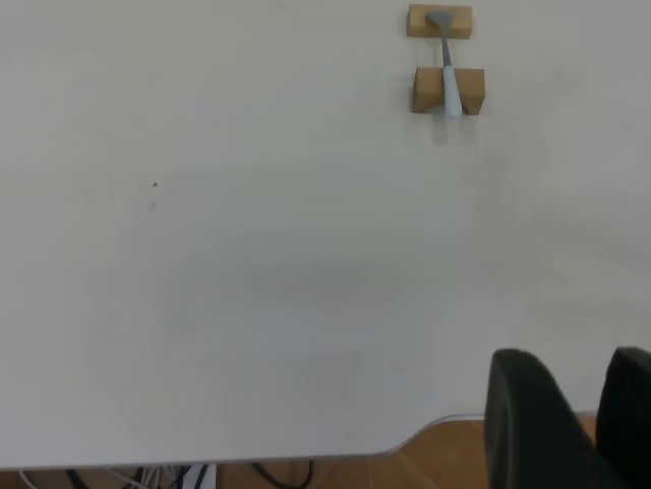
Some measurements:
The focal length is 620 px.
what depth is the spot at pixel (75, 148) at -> The camera sees the spot at pixel (75, 148) at a depth of 56.9 cm.
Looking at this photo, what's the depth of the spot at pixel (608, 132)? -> From where the picture was taken, the spot at pixel (608, 132) is about 57.5 cm away.
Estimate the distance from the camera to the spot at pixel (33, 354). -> Measured from the camera, the spot at pixel (33, 354) is 48.6 cm away.
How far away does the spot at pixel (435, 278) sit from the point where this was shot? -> From the viewpoint of this photo, the spot at pixel (435, 278) is 51.2 cm away.
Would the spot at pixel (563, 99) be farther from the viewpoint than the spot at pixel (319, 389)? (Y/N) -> Y
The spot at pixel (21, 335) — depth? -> The spot at pixel (21, 335) has a depth from the camera of 49.3 cm.
